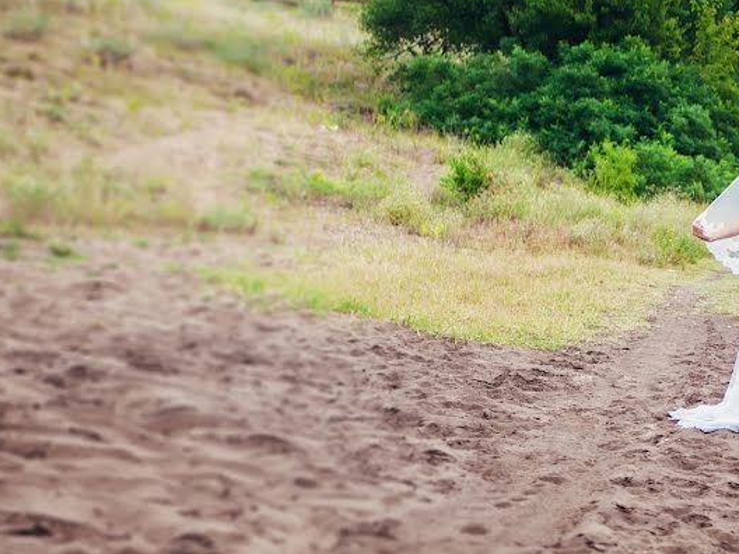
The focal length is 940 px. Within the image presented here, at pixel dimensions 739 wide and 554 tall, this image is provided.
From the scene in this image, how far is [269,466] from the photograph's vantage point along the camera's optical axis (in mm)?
5362

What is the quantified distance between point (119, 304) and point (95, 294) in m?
0.18

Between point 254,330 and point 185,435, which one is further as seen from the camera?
point 254,330

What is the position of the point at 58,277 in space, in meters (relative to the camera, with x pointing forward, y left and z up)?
(6.55, 2.09, 0.00)

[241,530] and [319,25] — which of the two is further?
[319,25]

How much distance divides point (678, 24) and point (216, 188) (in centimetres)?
1408

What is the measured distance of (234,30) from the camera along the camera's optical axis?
8.95 m

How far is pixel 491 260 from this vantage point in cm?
1112

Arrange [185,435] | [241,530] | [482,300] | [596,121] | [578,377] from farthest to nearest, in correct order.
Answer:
[596,121]
[482,300]
[578,377]
[185,435]
[241,530]

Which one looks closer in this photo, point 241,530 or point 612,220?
point 241,530

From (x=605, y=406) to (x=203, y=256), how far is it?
3.43 m

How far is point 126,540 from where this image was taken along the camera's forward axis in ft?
14.5

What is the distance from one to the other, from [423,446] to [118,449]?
1.82 m

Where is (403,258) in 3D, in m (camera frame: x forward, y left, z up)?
(10.18, -0.37, 0.21)

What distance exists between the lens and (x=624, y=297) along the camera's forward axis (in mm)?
11053

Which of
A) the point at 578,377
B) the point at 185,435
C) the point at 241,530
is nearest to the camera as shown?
the point at 241,530

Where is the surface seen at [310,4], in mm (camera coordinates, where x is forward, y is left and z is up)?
(12785, 807, 3707)

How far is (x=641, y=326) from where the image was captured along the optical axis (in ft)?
32.5

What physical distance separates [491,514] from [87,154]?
13.5ft

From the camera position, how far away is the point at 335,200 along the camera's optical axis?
10421 mm

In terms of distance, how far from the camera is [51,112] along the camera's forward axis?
709 centimetres

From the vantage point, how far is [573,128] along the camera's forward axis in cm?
1745

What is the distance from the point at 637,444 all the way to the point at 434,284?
3732mm
